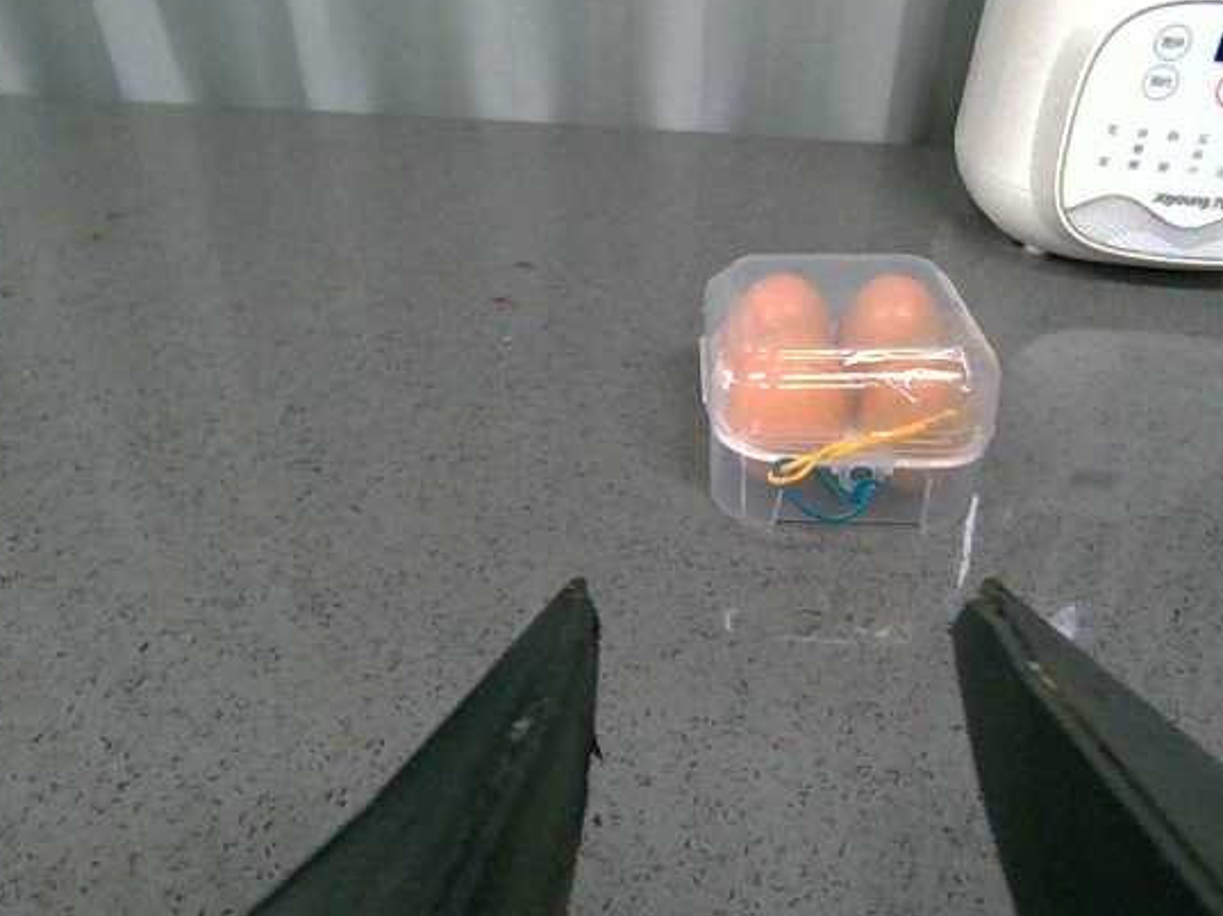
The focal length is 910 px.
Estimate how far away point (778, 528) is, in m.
0.323
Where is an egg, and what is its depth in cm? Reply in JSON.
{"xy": [892, 310], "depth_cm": 34.6}
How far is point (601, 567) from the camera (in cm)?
30.2
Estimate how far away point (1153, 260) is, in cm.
50.4
